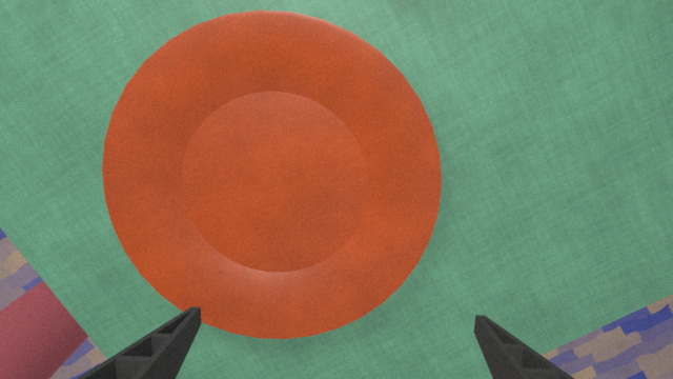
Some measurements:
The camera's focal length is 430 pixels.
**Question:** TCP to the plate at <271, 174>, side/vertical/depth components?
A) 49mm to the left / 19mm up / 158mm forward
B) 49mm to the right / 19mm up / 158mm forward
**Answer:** A) 49mm to the left / 19mm up / 158mm forward

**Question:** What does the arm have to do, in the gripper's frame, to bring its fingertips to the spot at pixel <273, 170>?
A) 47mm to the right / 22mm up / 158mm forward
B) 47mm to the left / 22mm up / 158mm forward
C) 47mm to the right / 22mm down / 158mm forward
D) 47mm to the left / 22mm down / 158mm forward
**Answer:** B) 47mm to the left / 22mm up / 158mm forward

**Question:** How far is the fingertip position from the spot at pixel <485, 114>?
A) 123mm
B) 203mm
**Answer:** B) 203mm

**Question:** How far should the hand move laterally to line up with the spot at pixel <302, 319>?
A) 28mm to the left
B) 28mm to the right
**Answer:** A) 28mm to the left

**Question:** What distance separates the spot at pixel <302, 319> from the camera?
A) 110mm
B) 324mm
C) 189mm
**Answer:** B) 324mm

